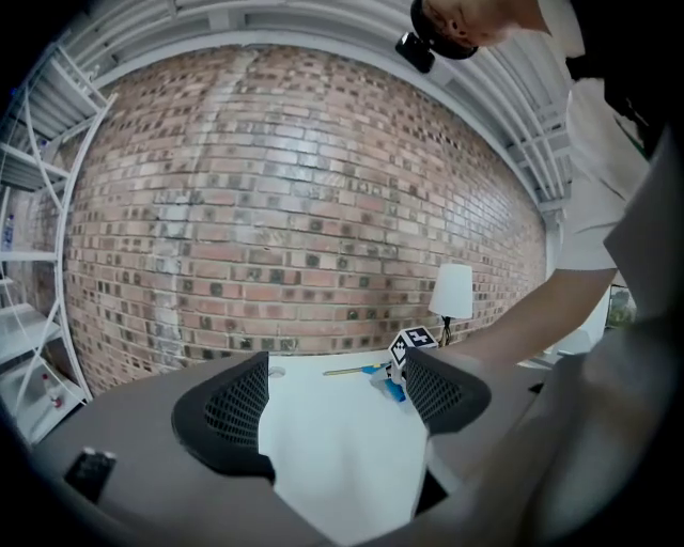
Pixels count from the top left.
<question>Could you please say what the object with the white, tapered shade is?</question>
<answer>A table lamp</answer>
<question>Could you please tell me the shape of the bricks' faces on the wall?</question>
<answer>Rectangular</answer>
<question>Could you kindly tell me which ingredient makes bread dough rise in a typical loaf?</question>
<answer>Yeast</answer>
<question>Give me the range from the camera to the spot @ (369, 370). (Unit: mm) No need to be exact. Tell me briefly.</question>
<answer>490 mm.</answer>
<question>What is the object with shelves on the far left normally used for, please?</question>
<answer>Storing things</answer>
